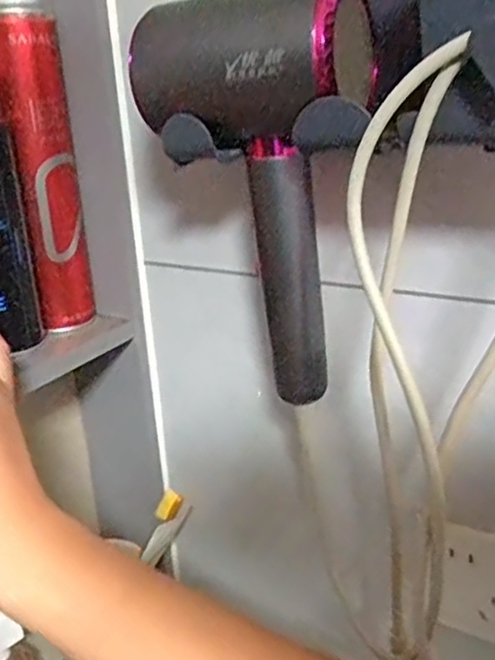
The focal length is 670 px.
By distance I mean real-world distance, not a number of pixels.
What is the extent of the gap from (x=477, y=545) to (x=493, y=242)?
8.05 inches

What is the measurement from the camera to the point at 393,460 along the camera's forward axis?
373 mm

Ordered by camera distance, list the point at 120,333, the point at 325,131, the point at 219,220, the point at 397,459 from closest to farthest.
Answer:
1. the point at 325,131
2. the point at 397,459
3. the point at 219,220
4. the point at 120,333

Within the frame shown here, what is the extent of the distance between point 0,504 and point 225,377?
0.223 metres

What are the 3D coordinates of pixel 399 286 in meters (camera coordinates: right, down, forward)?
(0.096, -0.027, 0.420)

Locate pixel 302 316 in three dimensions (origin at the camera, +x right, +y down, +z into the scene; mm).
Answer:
(33, -8, 408)

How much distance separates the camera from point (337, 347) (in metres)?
0.452

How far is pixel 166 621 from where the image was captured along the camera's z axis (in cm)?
35.2

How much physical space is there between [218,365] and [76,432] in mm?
165

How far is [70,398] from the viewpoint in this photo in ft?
1.940

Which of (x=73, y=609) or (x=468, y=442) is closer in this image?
(x=73, y=609)

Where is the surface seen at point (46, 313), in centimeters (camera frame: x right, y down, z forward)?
(-15.0, -1.2, 49.9)

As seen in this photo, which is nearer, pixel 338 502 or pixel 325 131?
pixel 325 131

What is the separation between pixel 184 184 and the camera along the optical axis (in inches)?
18.75

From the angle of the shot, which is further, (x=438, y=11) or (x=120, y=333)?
(x=120, y=333)

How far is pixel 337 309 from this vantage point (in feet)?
1.444

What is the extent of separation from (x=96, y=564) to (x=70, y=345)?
18.9 cm

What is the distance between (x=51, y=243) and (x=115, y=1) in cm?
17.6

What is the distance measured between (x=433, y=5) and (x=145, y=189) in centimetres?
24.9

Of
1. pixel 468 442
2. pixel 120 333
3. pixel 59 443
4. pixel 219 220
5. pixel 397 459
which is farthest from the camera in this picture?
pixel 59 443

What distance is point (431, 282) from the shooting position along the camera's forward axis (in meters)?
0.406

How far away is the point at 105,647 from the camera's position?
336 mm

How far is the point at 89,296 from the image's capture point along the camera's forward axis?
1.775ft
